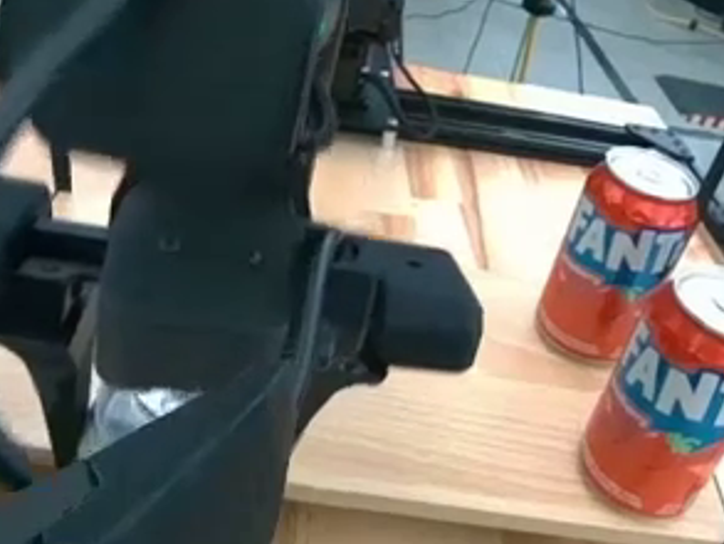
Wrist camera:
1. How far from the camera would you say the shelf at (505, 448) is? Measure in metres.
0.416 metres
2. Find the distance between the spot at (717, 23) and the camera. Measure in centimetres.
398.8 centimetres
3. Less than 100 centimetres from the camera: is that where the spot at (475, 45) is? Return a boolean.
False
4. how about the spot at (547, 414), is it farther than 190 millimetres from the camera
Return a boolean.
True
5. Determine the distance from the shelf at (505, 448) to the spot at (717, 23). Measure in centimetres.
423.6 centimetres
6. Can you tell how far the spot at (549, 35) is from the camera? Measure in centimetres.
339.0 centimetres
